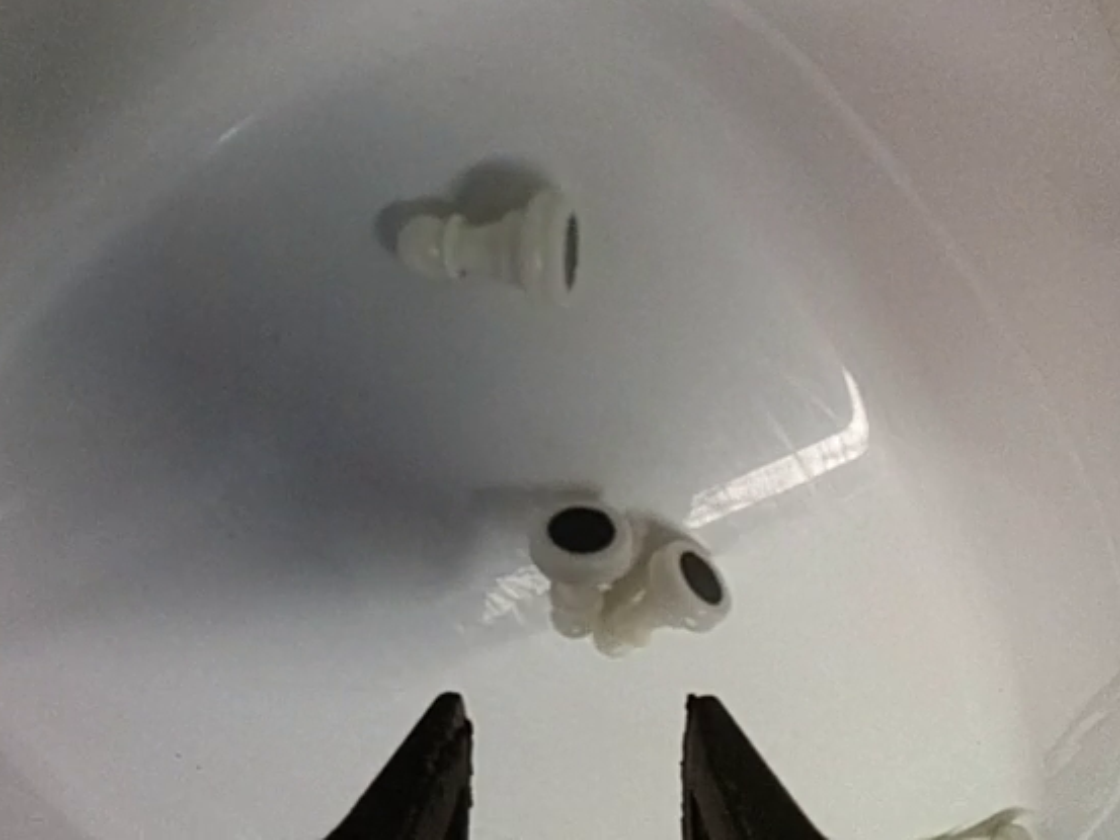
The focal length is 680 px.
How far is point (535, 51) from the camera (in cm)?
8.5
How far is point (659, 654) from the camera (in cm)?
11.8
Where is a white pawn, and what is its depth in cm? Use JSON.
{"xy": [527, 252], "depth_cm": 9.0}
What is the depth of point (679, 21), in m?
0.08
